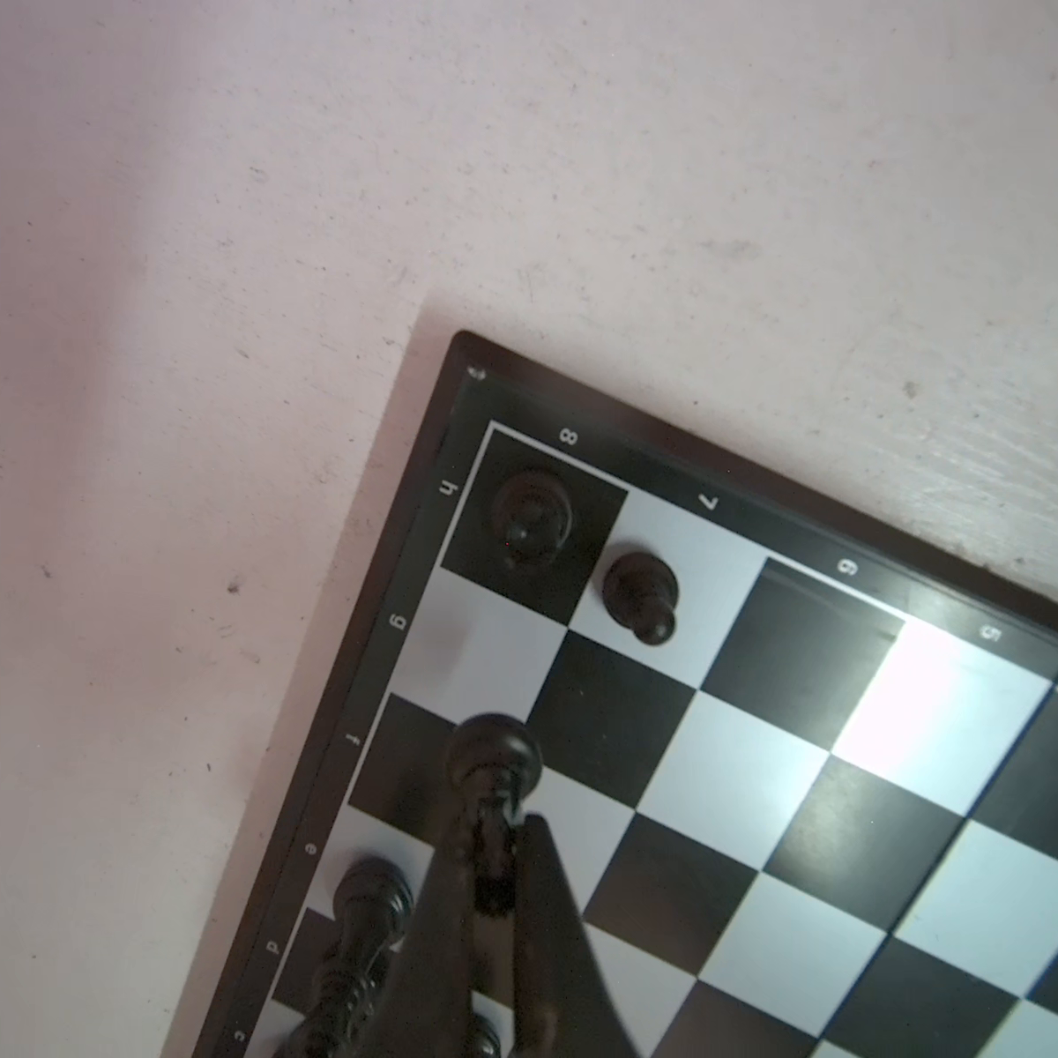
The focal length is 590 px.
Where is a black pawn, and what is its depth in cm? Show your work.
Pixel: (642, 589)
Opposite edges: (622, 623), (669, 568)
Size in the image = sqrt((669 - 622)**2 + (623 - 568)**2) = 72 px
Real size ~ 1.5 cm
Distance from the camera = focal length * real size / size in the image = 590 * 1.5 / 72 = 12.3 cm
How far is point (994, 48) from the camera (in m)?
0.118
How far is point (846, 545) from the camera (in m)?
0.123
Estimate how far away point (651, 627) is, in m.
0.111
